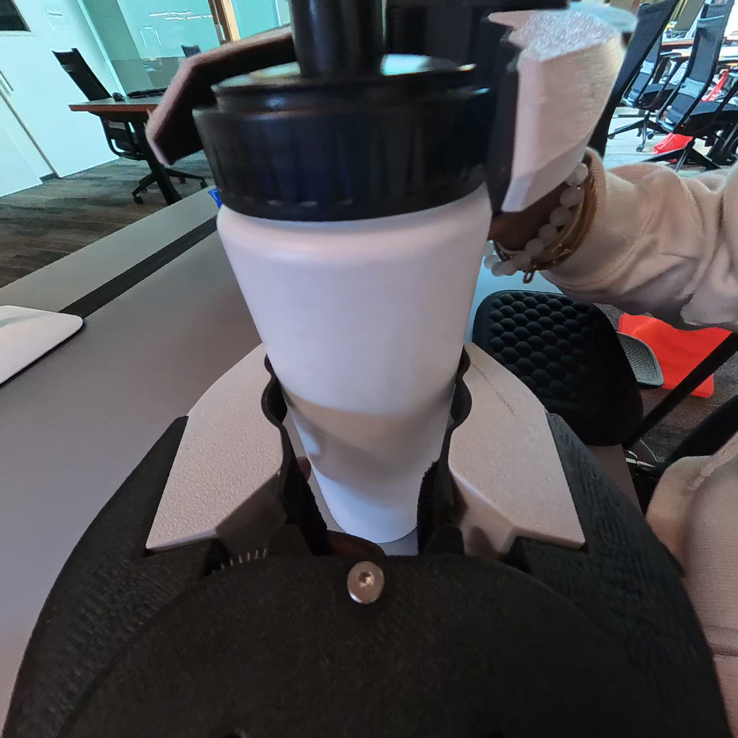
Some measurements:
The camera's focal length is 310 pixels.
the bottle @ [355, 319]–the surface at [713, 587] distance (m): 0.240
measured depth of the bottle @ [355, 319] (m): 0.071
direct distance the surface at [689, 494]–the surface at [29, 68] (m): 5.859
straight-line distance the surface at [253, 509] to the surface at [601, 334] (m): 0.328
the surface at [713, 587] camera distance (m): 0.162
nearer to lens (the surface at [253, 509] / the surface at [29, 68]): surface at [253, 509]
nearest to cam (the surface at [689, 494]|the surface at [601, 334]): surface at [689, 494]
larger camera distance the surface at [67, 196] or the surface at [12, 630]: surface at [67, 196]
